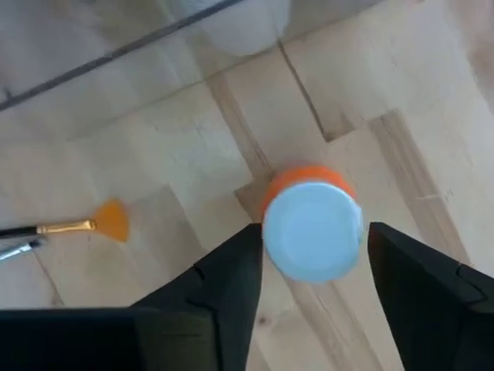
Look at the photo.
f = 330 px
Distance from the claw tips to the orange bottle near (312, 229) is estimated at 19 mm.
